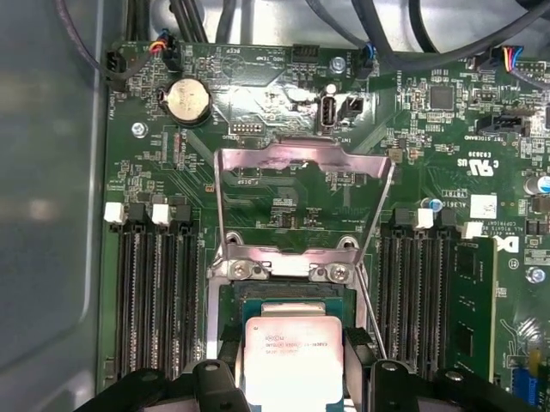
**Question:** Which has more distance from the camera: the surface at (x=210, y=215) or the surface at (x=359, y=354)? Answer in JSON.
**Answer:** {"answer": "surface at (x=210, y=215)"}

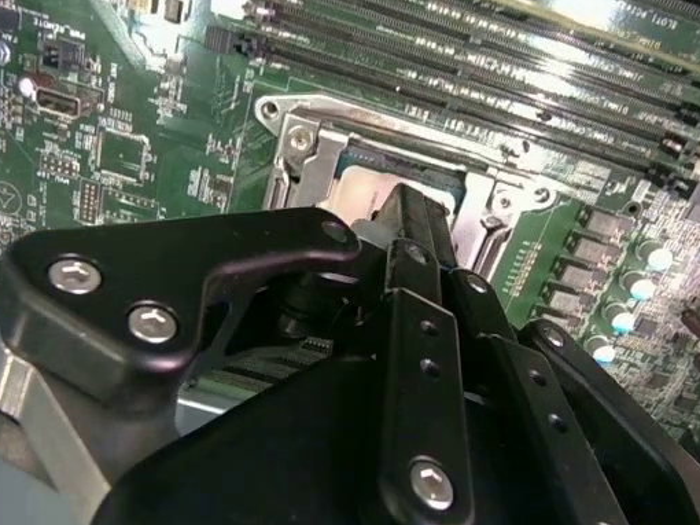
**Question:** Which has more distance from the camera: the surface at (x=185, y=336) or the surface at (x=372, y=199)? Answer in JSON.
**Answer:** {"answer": "surface at (x=372, y=199)"}

